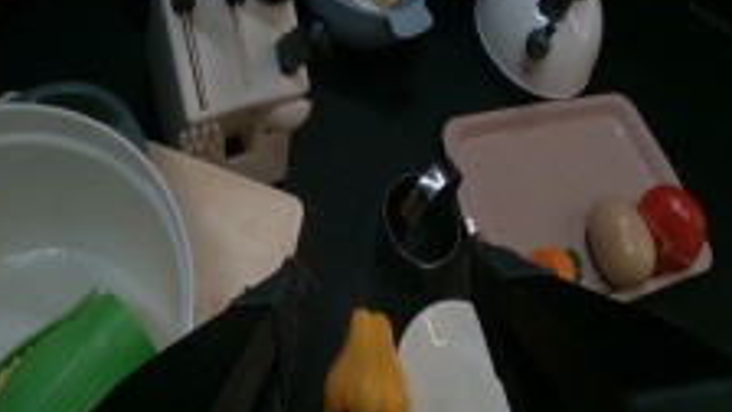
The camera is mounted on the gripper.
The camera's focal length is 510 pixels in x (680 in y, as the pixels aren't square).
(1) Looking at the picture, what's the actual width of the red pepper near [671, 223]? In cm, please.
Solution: 4 centimeters
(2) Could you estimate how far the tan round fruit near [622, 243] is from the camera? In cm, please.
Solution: 37 centimeters
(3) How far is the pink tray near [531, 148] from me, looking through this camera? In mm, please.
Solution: 443 millimeters
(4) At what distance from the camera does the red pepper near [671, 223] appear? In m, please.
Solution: 0.38 meters
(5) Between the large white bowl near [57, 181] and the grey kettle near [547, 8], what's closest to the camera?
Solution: The large white bowl
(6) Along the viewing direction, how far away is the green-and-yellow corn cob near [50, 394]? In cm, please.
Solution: 15 centimeters
